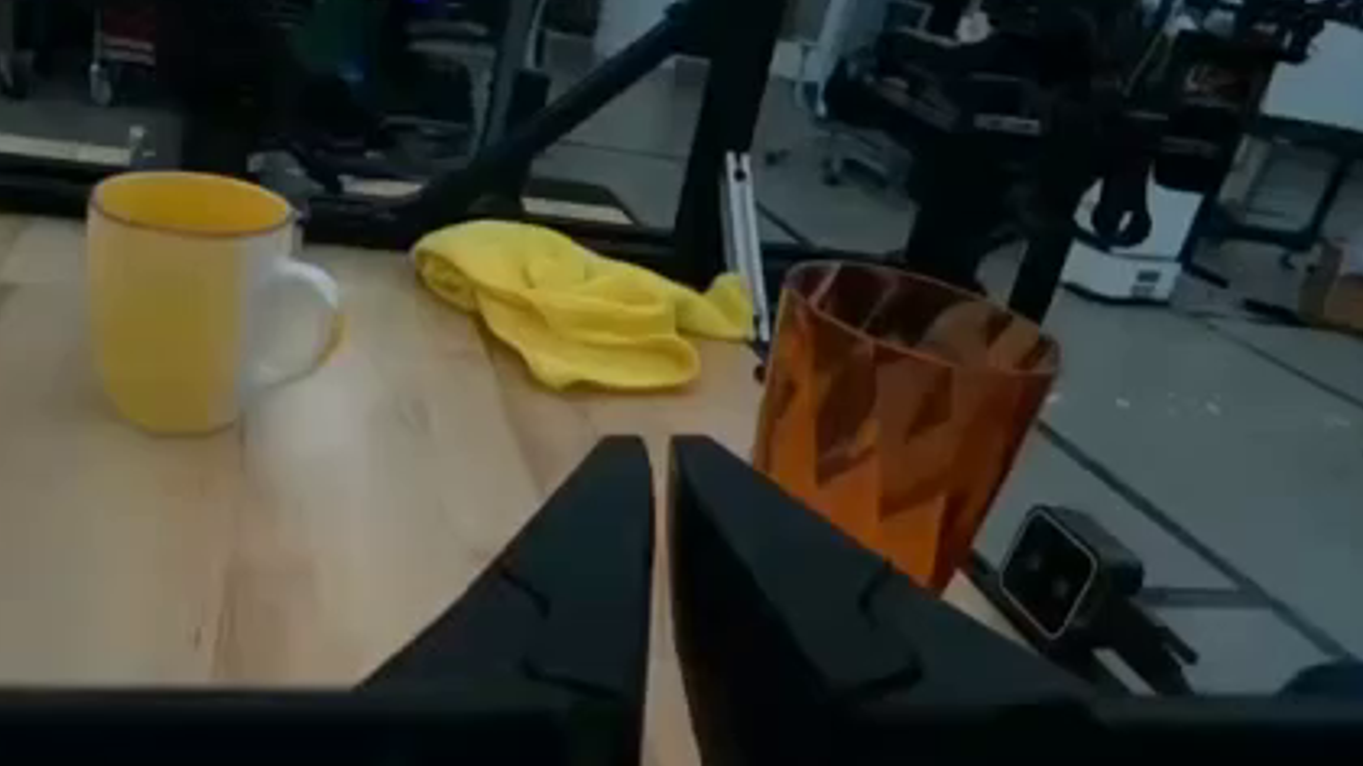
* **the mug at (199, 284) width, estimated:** 107 mm
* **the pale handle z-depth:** 469 mm
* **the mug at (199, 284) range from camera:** 441 mm
